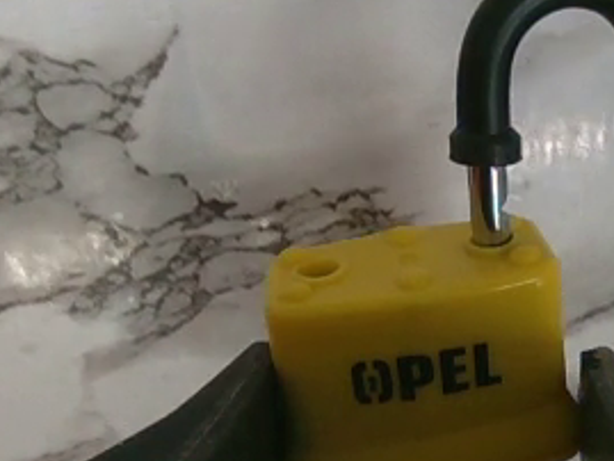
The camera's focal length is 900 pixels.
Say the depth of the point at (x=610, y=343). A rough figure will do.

8 in, roughly.

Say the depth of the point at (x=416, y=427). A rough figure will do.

5 in, roughly.

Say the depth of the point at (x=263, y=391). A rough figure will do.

5 in, roughly.

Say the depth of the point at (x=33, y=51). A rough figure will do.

7 in, roughly.

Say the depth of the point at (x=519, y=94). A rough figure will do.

7 in, roughly.

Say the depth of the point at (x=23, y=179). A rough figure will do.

7 in, roughly.

